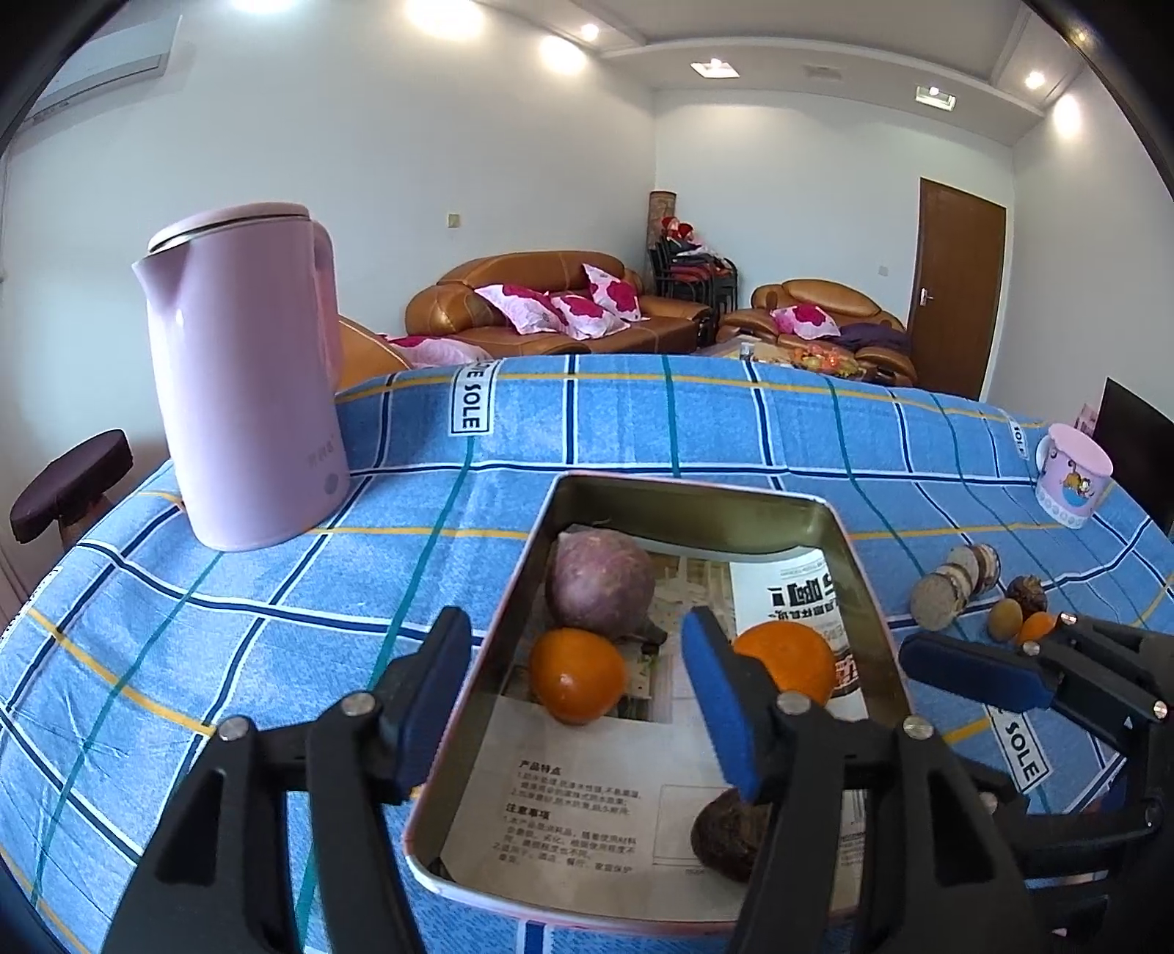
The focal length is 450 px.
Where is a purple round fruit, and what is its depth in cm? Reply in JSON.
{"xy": [601, 581], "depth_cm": 16.9}
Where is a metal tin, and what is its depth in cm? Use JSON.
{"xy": [695, 514], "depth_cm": 23.5}
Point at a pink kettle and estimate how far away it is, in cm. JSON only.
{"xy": [242, 303], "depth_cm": 18.5}
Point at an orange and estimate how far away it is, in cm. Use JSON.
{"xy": [577, 667], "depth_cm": 15.0}
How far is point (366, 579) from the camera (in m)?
0.224
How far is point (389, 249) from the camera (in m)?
1.975
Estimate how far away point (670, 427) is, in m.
0.336
